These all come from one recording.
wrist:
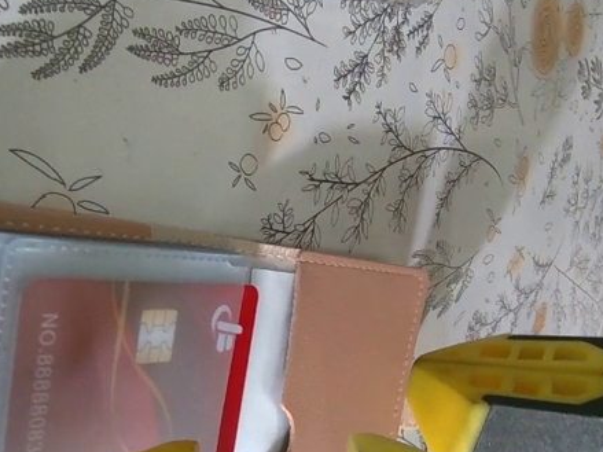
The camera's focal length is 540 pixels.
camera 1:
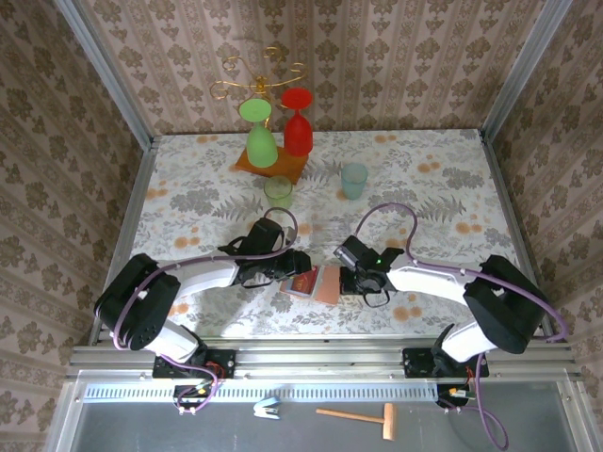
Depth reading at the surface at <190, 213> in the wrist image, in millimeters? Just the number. 126
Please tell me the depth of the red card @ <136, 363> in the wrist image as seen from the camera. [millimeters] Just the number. 104
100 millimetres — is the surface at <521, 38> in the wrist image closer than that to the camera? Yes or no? No
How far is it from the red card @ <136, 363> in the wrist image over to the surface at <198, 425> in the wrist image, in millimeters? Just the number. 25
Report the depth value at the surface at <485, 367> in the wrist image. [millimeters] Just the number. 180
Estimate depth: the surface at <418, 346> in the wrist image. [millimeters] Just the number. 221
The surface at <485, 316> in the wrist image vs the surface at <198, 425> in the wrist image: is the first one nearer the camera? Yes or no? No
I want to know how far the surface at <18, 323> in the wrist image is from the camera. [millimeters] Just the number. 86
